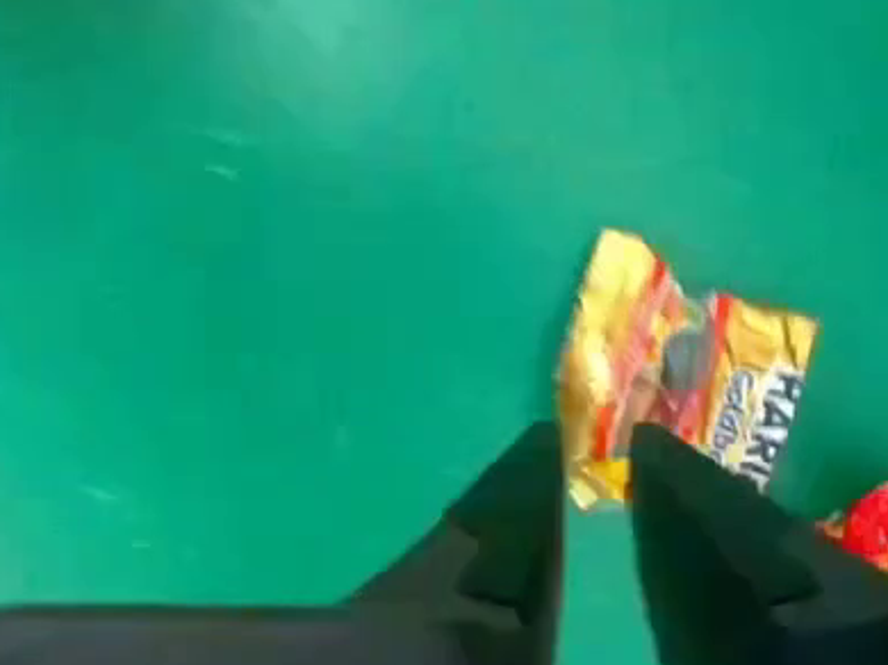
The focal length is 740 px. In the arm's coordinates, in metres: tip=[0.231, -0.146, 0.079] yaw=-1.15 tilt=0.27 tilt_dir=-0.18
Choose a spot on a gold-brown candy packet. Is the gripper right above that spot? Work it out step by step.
Gold-brown candy packet: pixel (688, 390)
Spot straight below the gripper: (523, 361)
Offset right in the picture ~ 0.042 m
Offset up in the picture ~ -0.007 m
Picture right, in the arm's axes = (cos(yaw), sin(yaw)) = (cos(-1.15), sin(-1.15)) = (0.408, -0.913)
Picture up, in the arm's axes = (-sin(yaw), cos(yaw)) = (0.913, 0.408)
Move = offset right * picture right + offset up * picture up = 0.042 * (0.408, -0.913) + (-0.007) * (0.913, 0.408) = (0.011, -0.041) m
Target = tip + move = (0.231, -0.146) + (0.011, -0.041) = (0.242, -0.187) m
Distance to move = sqrt(0.011**2 + (-0.041)**2) = 0.042 m
Lined up (within 0.02 m)? 0.042 >= 0.02, so no
